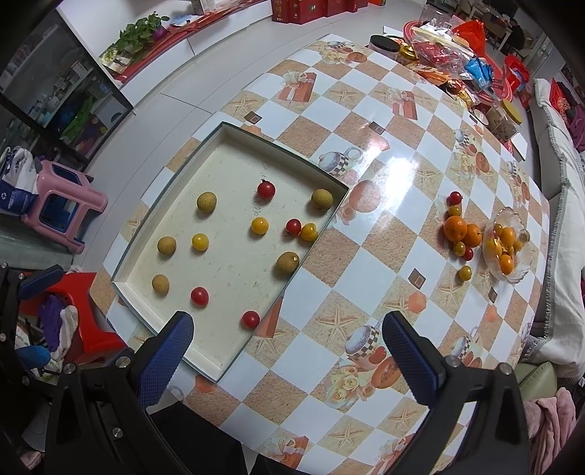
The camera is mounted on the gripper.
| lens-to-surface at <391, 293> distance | 26.9 cm |
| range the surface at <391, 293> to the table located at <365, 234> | 8.7 cm |
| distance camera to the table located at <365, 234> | 28.3 cm |
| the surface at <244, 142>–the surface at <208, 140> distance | 5.4 cm |
